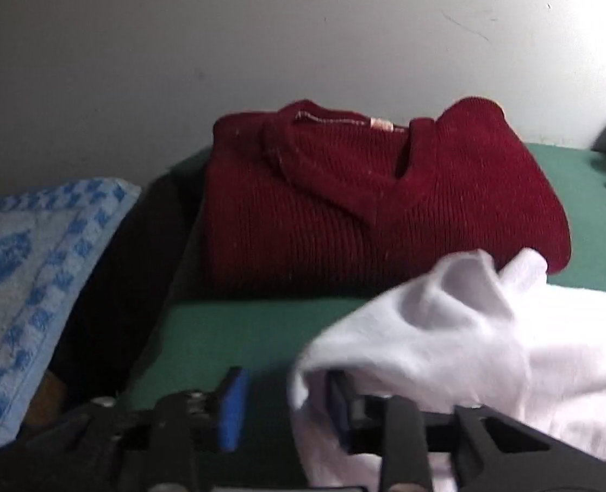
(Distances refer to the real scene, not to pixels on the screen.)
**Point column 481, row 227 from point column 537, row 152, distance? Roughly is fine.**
25 cm

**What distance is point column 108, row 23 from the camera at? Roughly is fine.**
36 cm

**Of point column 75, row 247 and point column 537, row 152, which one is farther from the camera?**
Point column 537, row 152

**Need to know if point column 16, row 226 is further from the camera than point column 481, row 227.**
Yes

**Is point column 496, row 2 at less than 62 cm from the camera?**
Yes

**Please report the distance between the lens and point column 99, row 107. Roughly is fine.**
44 cm

